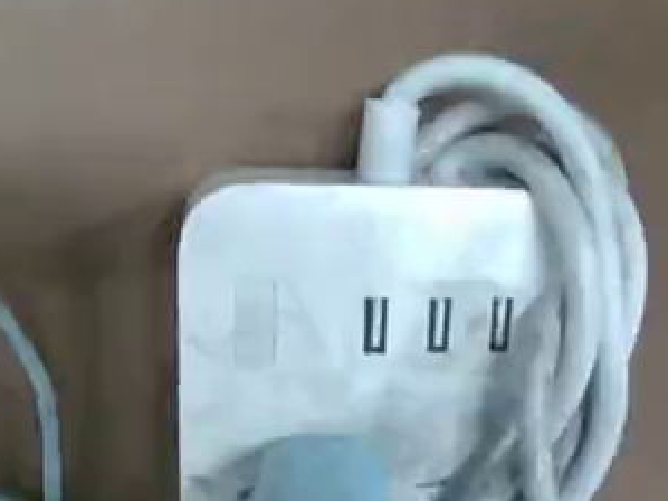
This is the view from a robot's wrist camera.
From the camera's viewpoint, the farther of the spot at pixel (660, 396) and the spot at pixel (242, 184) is the spot at pixel (660, 396).
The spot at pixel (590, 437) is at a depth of 17.5 cm.
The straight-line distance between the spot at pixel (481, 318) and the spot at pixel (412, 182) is 3.2 cm.
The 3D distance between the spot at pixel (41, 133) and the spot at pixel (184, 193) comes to 3.2 cm.
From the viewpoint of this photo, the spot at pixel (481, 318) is 18.2 cm away.
